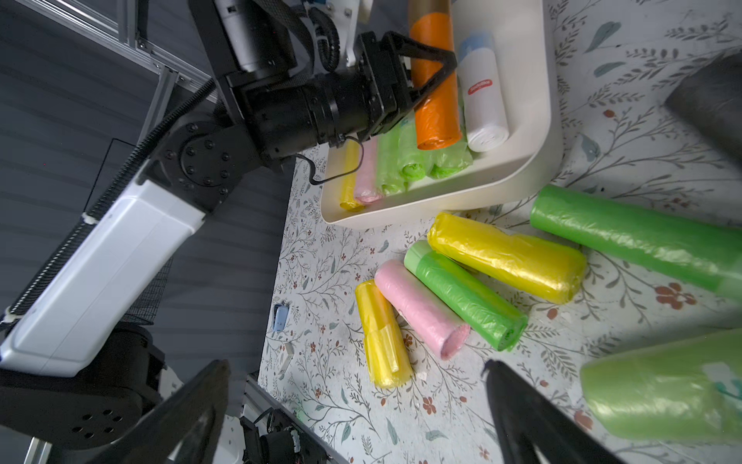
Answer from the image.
1. Give your best guess for how wide the pink roll seen at (441, 329) is. Reply in plain English.
A gripper closing on the pink roll seen at (441, 329) needs an opening of about 0.045 meters.
2. How far is the green roll seen at (622, 226) from where the picture was taken? Reply in plain English.
From the lens, the green roll seen at (622, 226) is about 0.203 meters away.
3. If you stretched a string from the green roll seen at (622, 226) straight to the pink roll seen at (441, 329), how long would it be? Reply in plain English.
As the crow flies, the green roll seen at (622, 226) to the pink roll seen at (441, 329) is 0.176 meters.
